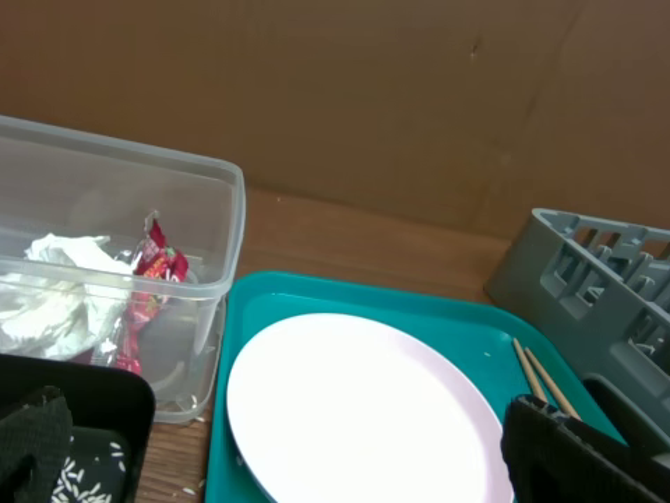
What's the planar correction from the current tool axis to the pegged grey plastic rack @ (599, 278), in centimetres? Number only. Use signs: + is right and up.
27.3, -12.2

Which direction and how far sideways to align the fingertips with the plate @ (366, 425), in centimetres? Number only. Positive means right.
5.2

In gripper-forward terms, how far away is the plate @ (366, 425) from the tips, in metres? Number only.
0.150

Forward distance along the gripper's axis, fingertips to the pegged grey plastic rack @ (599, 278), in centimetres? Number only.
27.6

